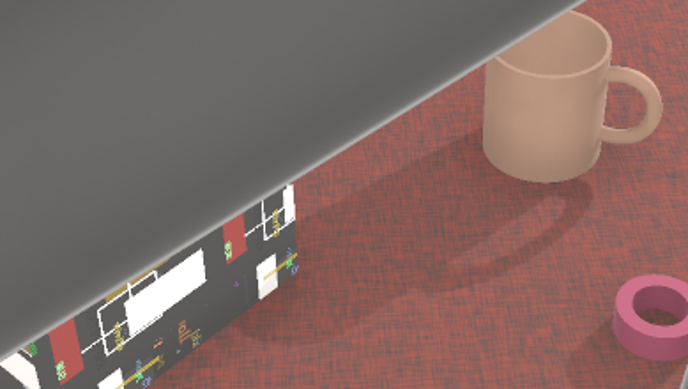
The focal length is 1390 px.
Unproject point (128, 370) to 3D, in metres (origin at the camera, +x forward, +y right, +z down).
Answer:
(0.761, -0.117, 0.095)

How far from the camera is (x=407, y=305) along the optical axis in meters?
0.823

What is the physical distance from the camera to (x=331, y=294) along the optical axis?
2.727 ft

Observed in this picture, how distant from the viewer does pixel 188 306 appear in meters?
0.777

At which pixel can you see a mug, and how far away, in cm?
[558, 110], 86.3 cm

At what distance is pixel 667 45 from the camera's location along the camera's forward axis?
3.328 ft

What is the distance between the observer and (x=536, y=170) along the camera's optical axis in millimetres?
896

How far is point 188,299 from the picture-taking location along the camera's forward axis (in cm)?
77.4

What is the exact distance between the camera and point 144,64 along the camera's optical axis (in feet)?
0.869

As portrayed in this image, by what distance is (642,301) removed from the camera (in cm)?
80.9
